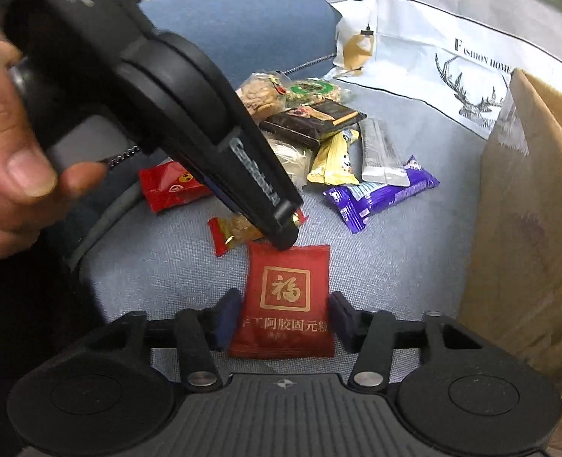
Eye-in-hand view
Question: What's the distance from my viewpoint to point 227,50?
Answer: I'd say 10.2 in.

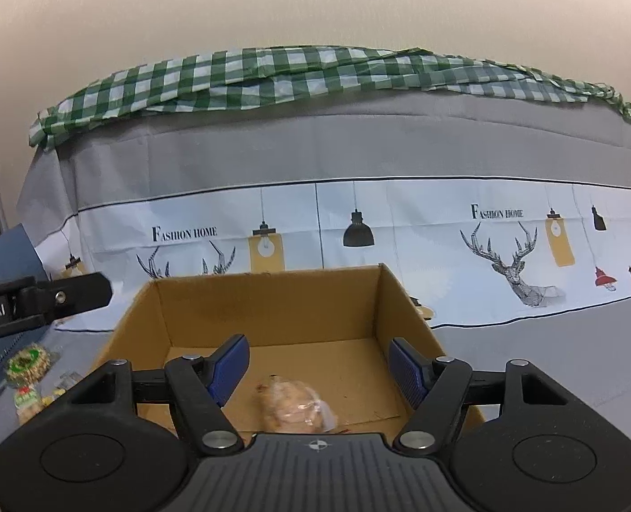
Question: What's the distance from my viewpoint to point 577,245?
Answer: I'd say 22.5 in.

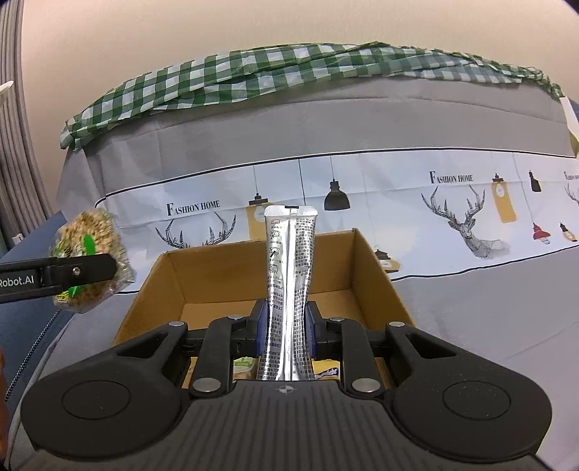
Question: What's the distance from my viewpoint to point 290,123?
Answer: I'd say 21.1 in.

